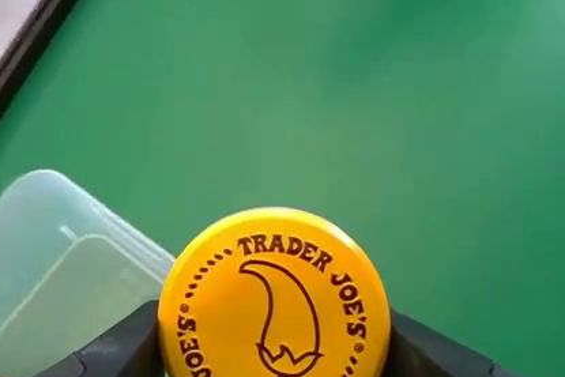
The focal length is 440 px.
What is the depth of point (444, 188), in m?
0.32
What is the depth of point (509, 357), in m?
0.28
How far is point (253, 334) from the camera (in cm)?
8.8
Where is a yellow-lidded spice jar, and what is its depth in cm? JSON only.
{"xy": [274, 343], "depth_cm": 8.8}
